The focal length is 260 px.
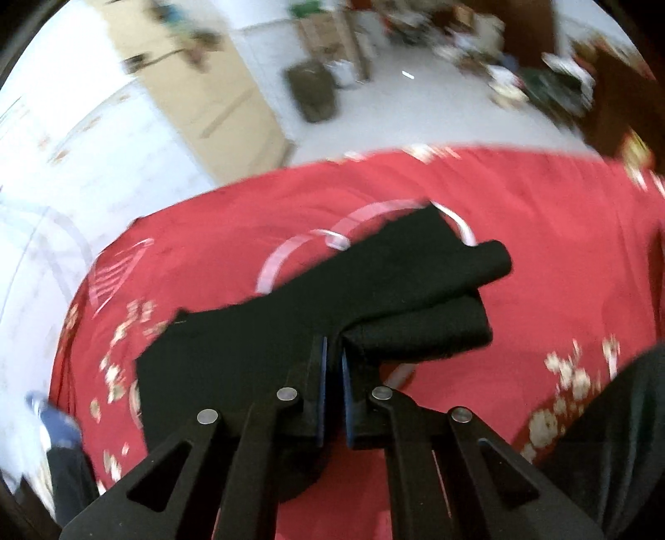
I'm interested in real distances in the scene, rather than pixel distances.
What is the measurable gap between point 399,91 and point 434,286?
92.35 inches

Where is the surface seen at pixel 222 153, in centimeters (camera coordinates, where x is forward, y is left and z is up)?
(99.2, 49.3, 56.9)

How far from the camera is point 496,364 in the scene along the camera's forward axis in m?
0.162

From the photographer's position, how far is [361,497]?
0.146 metres

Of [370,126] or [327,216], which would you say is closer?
[327,216]

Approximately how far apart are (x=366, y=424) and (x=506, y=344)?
0.163m

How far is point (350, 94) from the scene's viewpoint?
1897 mm

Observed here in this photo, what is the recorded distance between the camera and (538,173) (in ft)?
0.763

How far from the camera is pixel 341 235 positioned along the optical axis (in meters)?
0.271

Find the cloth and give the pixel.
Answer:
[374, 299]

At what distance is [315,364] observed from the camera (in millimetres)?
98

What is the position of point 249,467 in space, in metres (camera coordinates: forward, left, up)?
(0.048, 0.020, -0.046)

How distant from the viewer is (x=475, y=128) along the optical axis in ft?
3.947

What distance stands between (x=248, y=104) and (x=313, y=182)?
1.216 m

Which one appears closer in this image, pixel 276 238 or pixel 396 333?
pixel 396 333

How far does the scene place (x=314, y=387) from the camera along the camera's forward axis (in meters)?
0.085

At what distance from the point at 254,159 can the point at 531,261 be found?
1.355 meters
